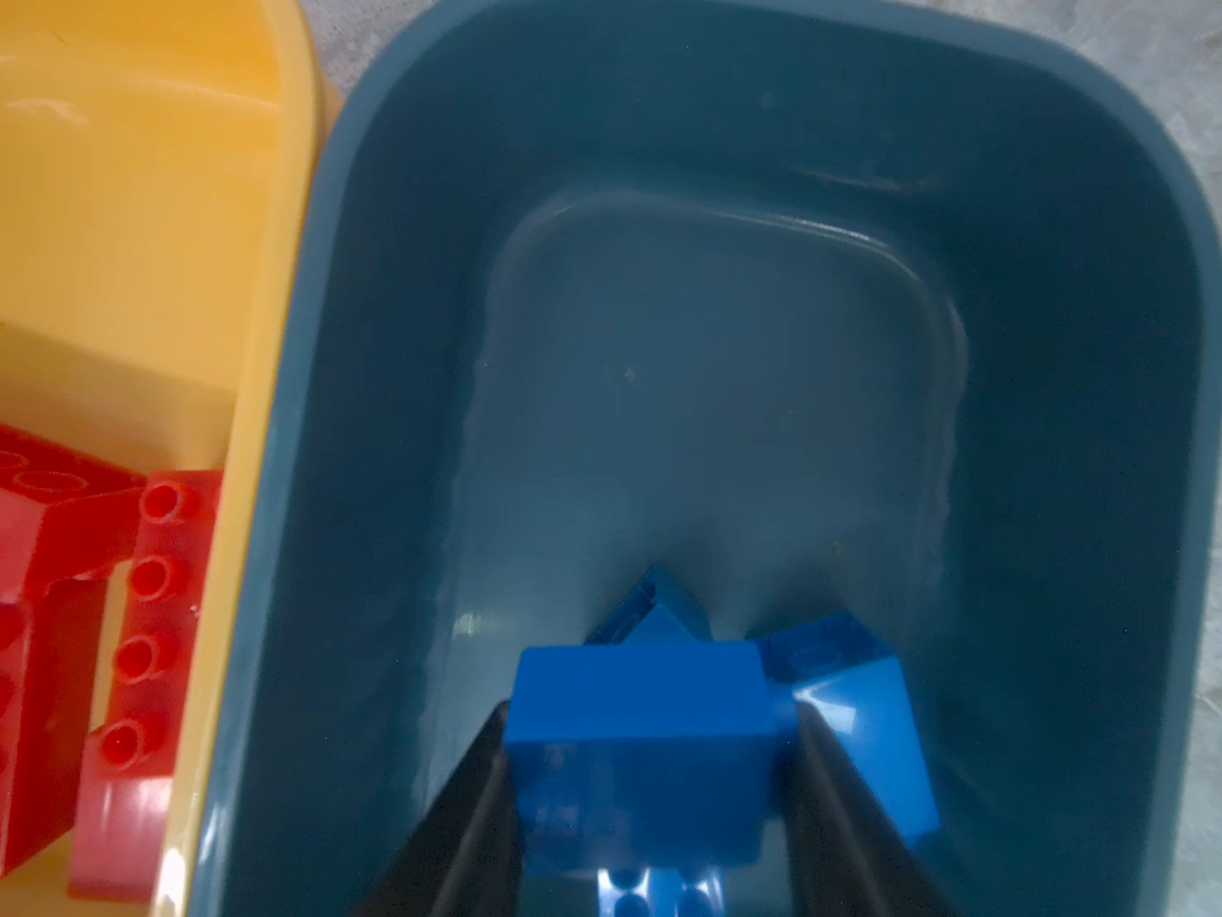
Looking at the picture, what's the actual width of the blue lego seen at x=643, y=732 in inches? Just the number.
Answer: 1.5
